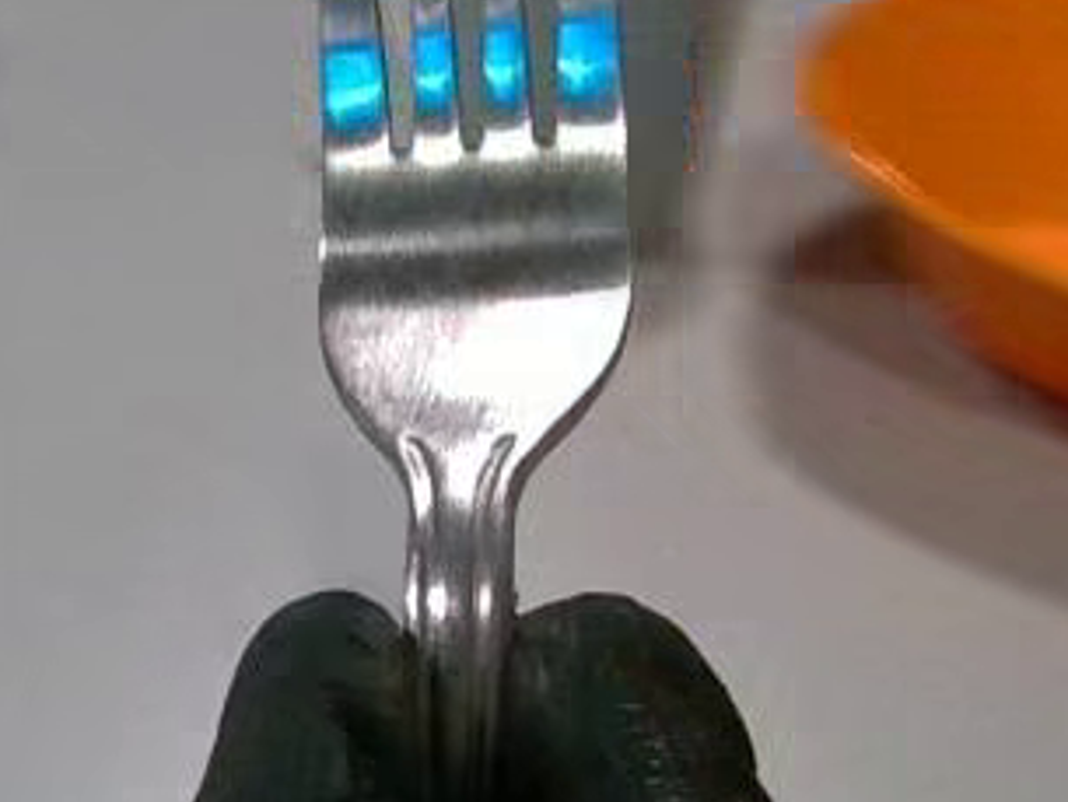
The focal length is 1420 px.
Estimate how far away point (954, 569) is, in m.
0.286
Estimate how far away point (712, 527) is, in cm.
29.4
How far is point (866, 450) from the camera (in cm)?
31.4
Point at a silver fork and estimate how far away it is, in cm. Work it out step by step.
Position in the image: (474, 246)
Endpoints: (320, 310), (628, 308)
Apparent size = √((628 - 320)² + (310 - 308)²) = 308 px
True size ≈ 2.5 cm
Distance = focal length × true size / apparent size = 1420 × 2.5 / 308 = 11.5 cm
